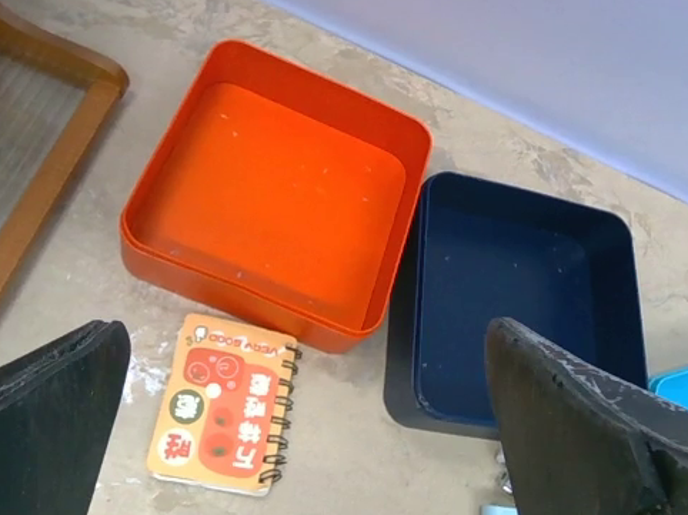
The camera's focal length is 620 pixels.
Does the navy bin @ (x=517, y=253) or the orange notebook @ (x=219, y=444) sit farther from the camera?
It's the navy bin.
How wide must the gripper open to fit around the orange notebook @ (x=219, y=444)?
My estimate is 81 mm.
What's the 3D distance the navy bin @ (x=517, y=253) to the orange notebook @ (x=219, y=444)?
roughly 292 mm
